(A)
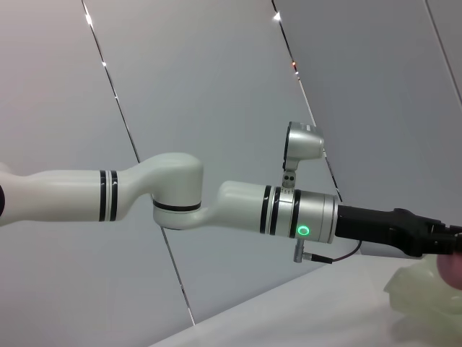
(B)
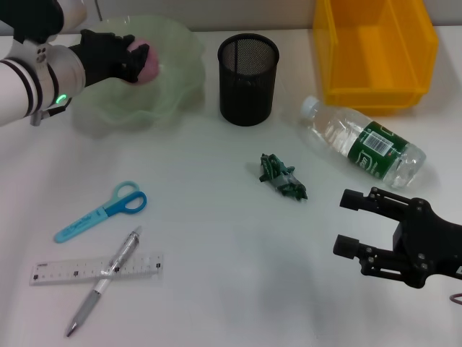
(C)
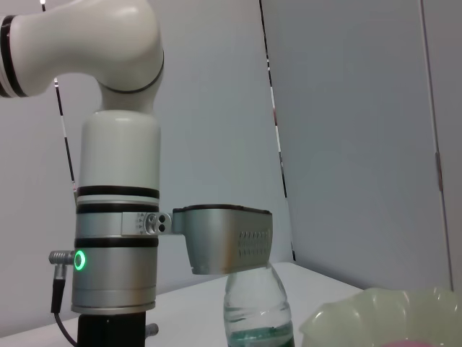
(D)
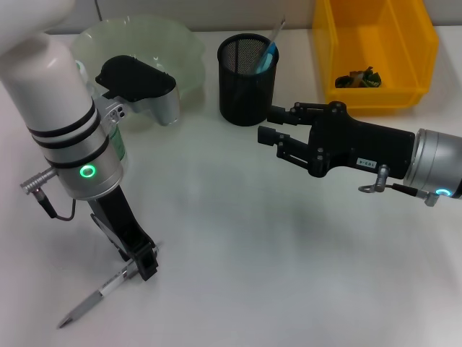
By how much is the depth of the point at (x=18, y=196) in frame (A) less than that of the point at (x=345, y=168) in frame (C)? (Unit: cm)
25.2 cm

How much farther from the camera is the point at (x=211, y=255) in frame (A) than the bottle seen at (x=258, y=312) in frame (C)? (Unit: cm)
54.7 cm

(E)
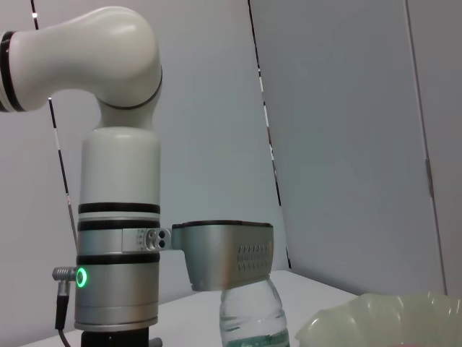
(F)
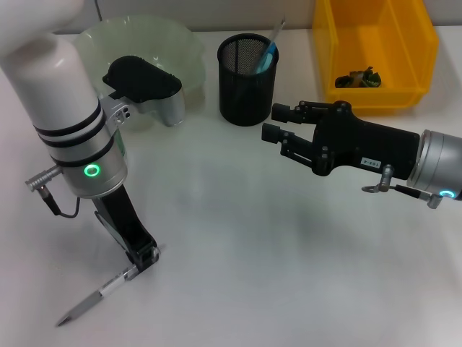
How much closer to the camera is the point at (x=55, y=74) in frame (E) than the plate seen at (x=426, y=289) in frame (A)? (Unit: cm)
25.2 cm

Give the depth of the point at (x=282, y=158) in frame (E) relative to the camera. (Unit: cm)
approximately 87.0 cm

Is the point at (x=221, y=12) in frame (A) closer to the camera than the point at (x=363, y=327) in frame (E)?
nope

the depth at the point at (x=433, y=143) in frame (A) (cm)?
approximately 70.2 cm

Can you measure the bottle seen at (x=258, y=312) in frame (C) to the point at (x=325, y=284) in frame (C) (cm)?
approximately 41.5 cm

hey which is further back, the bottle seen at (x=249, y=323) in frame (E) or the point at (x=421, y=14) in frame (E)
the point at (x=421, y=14) in frame (E)

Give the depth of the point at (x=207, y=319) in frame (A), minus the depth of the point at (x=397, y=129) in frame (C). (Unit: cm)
30.6 cm

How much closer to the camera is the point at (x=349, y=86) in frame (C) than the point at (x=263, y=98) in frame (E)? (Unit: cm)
23.3 cm

